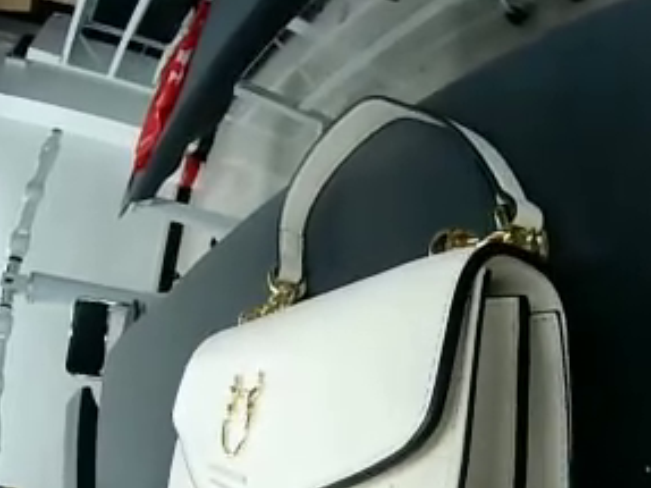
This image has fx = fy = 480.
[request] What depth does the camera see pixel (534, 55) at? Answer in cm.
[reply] 18.5 centimetres
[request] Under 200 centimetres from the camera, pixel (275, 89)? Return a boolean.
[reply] false
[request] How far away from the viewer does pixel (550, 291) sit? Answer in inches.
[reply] 5.0 inches
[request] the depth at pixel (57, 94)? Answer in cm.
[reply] 322.5 centimetres
